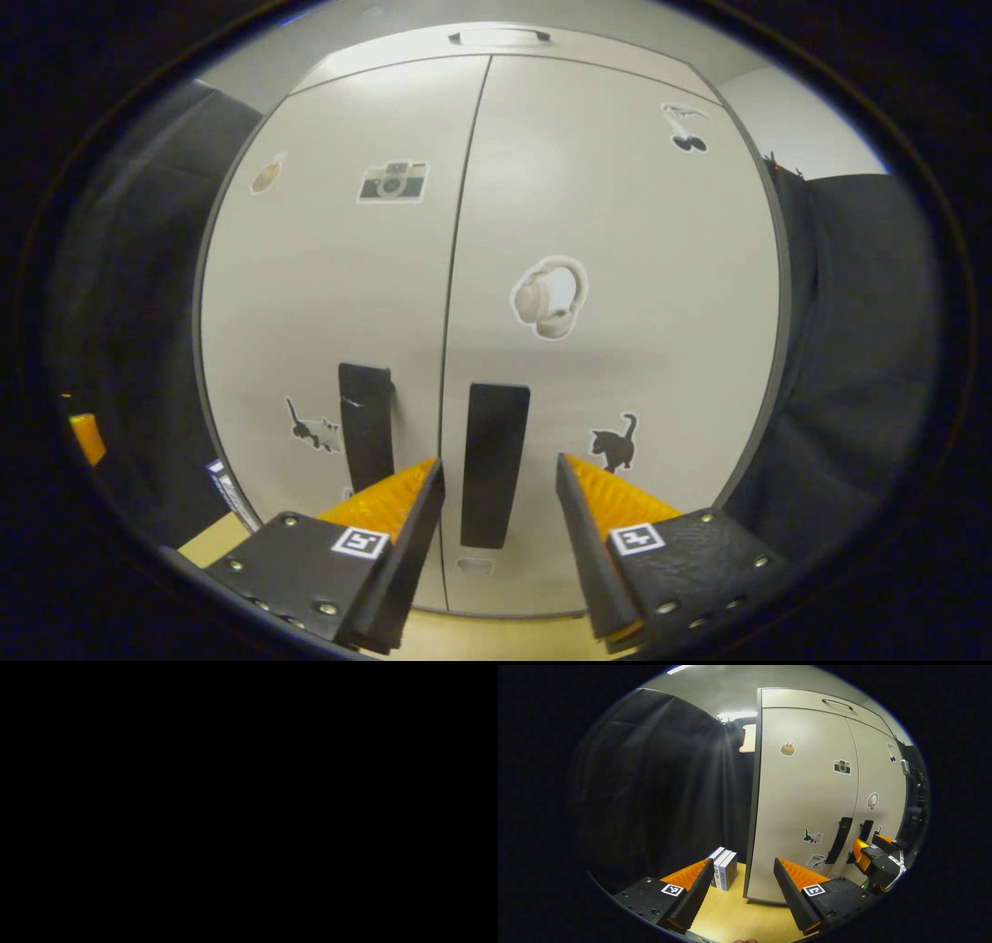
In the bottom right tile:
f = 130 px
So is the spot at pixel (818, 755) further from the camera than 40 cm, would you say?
no

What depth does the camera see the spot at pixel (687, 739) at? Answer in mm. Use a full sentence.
Relative to the camera, the spot at pixel (687, 739) sits at a depth of 631 mm.

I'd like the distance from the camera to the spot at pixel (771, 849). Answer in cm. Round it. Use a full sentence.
The spot at pixel (771, 849) lies at roughly 31 cm from the camera.

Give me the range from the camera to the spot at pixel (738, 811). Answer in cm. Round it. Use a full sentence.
The spot at pixel (738, 811) appears at a camera distance of 99 cm.

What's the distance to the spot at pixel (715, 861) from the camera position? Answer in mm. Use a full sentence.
The spot at pixel (715, 861) lies at roughly 531 mm from the camera.

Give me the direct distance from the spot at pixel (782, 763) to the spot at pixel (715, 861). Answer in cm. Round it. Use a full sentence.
Measured point to point, the spot at pixel (782, 763) and the spot at pixel (715, 861) are 55 cm apart.

